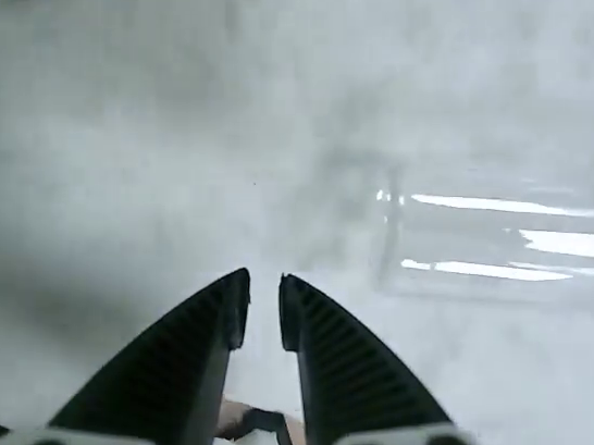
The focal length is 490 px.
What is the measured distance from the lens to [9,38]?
0.149m

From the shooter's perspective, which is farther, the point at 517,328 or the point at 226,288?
the point at 517,328

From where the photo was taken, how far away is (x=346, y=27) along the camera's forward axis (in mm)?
143

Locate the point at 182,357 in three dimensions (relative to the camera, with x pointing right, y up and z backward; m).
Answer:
(-0.024, -0.028, -0.102)

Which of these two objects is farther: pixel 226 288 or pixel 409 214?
pixel 409 214

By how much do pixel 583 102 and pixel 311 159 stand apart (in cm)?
8.3

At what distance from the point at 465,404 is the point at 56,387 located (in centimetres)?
18.1

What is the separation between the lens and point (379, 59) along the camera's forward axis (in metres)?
0.147

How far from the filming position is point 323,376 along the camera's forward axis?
0.323 ft

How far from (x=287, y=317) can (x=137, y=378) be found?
0.043 meters

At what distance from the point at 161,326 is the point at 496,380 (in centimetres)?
15.2

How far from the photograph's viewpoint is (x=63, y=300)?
196 millimetres

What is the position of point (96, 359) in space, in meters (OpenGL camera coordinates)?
(-0.087, -0.059, -0.210)

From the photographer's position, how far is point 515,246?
6.87 inches

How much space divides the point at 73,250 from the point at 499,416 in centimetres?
19.0

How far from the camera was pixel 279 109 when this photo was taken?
156mm

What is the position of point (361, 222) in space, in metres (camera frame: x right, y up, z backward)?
(0.023, 0.000, -0.174)

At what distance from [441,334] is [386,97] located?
98mm

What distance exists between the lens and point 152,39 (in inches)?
5.81

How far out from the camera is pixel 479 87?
0.490 ft
